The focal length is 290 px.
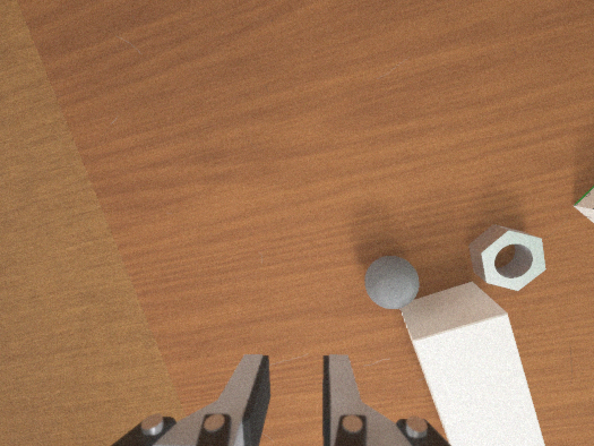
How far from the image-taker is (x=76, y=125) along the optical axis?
0.769 feet

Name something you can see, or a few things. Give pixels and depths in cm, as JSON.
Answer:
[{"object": "ball", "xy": [392, 282], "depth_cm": 18.5}, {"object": "box", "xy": [478, 383], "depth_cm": 17.6}, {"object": "nut", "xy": [518, 265], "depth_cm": 19.5}]

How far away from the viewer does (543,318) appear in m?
0.209

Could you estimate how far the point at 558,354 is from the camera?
0.213 m

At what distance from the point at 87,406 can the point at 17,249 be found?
64.0cm

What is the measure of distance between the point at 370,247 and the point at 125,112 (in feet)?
0.680

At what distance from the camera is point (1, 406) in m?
1.219

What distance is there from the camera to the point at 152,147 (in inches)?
9.02

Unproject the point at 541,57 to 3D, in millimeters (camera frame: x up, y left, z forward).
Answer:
(105, -157, 178)

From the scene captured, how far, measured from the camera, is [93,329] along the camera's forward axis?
1.080 m

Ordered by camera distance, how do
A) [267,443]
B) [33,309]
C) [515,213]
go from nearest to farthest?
[515,213] → [267,443] → [33,309]

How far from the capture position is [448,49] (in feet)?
0.609

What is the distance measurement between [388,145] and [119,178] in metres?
0.205

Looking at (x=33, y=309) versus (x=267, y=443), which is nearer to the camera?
(x=267, y=443)

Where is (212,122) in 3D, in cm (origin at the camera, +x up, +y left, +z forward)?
(7.2, 5.9, 21.9)

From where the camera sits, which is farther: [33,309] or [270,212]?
[33,309]

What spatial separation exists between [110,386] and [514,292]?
53.92 inches

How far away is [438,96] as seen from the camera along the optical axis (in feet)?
0.630
